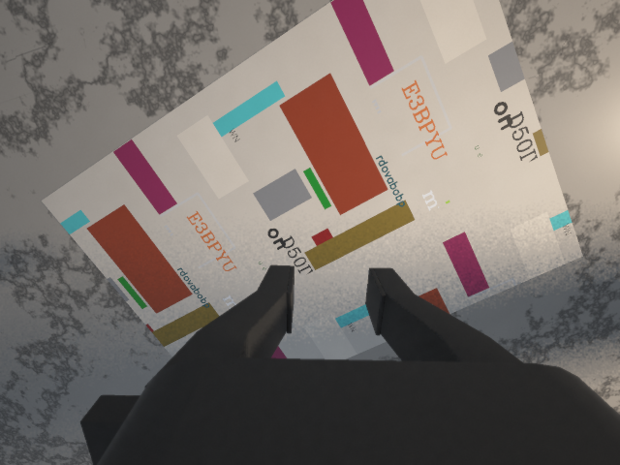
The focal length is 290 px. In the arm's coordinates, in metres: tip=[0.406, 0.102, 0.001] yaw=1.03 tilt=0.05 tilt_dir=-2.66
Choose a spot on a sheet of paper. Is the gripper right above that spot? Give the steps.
Sheet of paper: at (333, 178)
Spot straight below the gripper: (326, 219)
Gap right in the picture ≈ 0.003 m
Gap up in the picture ≈ 0.028 m
Picture right, in the arm's axes = (cos(yaw), sin(yaw)) = (cos(1.03), sin(1.03)) = (0.515, 0.857)
Picture up, in the arm's axes = (-sin(yaw), cos(yaw)) = (-0.857, 0.515)
Move = gap right * picture right + gap up * picture up = 0.003 * (0.515, 0.857) + 0.028 * (-0.857, 0.515) = (-0.022, 0.017) m
Goal = tip + move = (0.406, 0.102) + (-0.022, 0.017) = (0.384, 0.119) m
Length of the move = sqrt((-0.022)^2 + 0.017^2) = 0.028 m
Lined up (within 0.02 m)? 0.028 >= 0.02, so no
